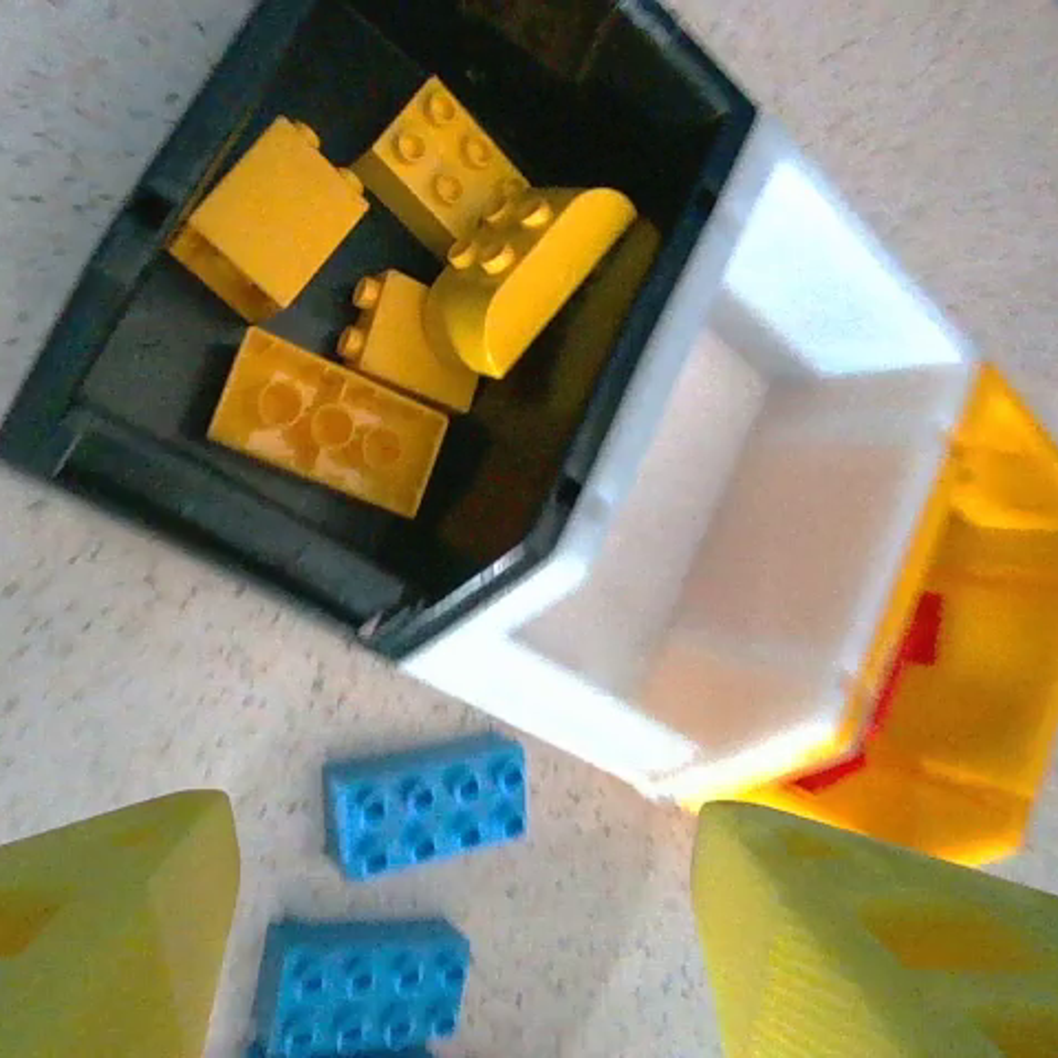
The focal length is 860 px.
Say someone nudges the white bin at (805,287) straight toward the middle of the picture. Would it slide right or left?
left
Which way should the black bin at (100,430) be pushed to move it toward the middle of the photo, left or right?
right
